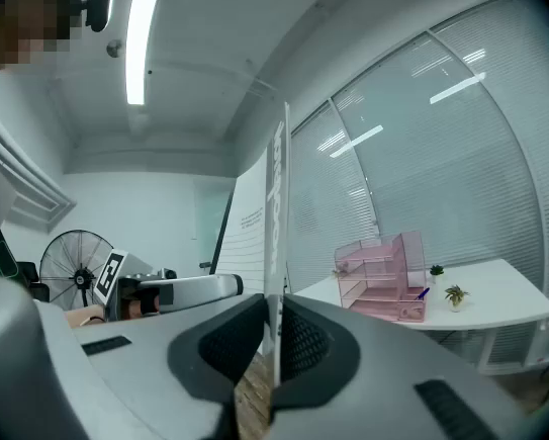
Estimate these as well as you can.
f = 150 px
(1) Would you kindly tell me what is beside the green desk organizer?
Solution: The organizer is pink, with small plants beside it.
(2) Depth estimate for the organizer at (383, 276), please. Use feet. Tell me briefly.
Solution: The camera is separated from the organizer at (383, 276) by 1.8 ft.
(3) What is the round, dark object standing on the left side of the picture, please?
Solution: It is a large black fan with a round wire guard.
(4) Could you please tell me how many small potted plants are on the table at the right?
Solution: Two potted plants.
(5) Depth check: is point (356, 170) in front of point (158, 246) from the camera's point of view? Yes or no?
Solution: Yes.
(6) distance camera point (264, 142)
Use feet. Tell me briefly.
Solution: The range from the camera to point (264, 142) is 6.5 ft.
